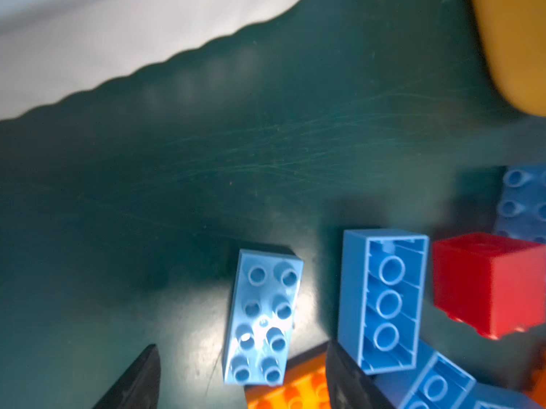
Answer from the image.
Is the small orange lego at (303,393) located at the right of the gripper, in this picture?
Yes
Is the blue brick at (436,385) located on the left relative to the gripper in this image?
No
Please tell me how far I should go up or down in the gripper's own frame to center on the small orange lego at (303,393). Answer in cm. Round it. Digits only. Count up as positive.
-5
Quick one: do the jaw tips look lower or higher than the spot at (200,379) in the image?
Higher
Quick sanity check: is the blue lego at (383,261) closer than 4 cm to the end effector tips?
No
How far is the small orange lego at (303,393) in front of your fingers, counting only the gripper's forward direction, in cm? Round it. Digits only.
1
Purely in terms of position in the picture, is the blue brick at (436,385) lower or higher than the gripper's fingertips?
Lower
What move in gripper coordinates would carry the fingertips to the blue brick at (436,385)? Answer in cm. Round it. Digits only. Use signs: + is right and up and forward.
11, -5, 1
